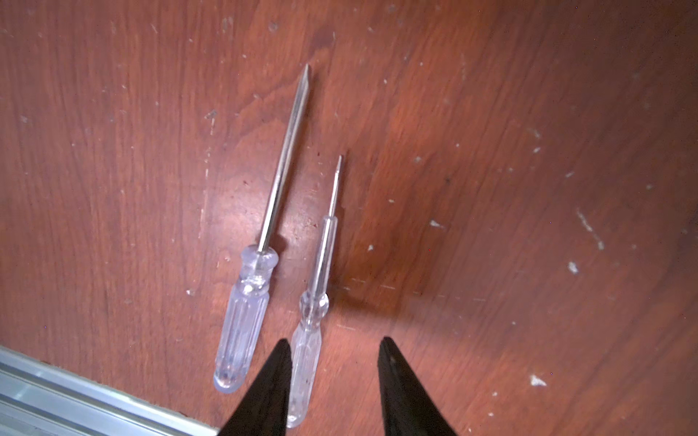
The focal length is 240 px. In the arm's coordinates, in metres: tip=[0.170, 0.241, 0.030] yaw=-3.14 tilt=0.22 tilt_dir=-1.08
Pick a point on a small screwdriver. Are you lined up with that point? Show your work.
Small screwdriver: at (308, 350)
Spot straight below the gripper: (345, 318)
Offset right in the image ≈ -0.018 m
Offset up in the image ≈ -0.016 m
Image right, in the arm's axes = (cos(yaw), sin(yaw)) = (cos(-3.14), sin(-3.14)) = (-1.000, -0.002)
Image up, in the arm's axes = (-sin(yaw), cos(yaw)) = (0.002, -1.000)
Move = offset right × image right + offset up × image up = -0.018 × (-1.000, -0.002) + (-0.016) × (0.002, -1.000) = (0.018, 0.016) m
Goal = tip + move = (0.170, 0.241) + (0.018, 0.016) = (0.188, 0.257) m
Distance to move = √(0.018² + 0.016²) = 0.024 m
Lined up (within 0.02 m)? 0.024 ≥ 0.02, so no
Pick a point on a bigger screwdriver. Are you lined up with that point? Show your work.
Bigger screwdriver: at (245, 317)
Spot straight below the gripper: (345, 318)
Offset right in the image ≈ -0.047 m
Offset up in the image ≈ 0.000 m
Image right, in the arm's axes = (cos(yaw), sin(yaw)) = (cos(-3.14), sin(-3.14)) = (-1.000, -0.002)
Image up, in the arm's axes = (-sin(yaw), cos(yaw)) = (0.002, -1.000)
Move = offset right × image right + offset up × image up = -0.047 × (-1.000, -0.002) + 0.000 × (0.002, -1.000) = (0.047, 0.000) m
Goal = tip + move = (0.170, 0.241) + (0.047, 0.000) = (0.217, 0.241) m
Distance to move = √(0.047² + 0.000²) = 0.047 m
Lined up (within 0.02 m)? 0.047 ≥ 0.02, so no
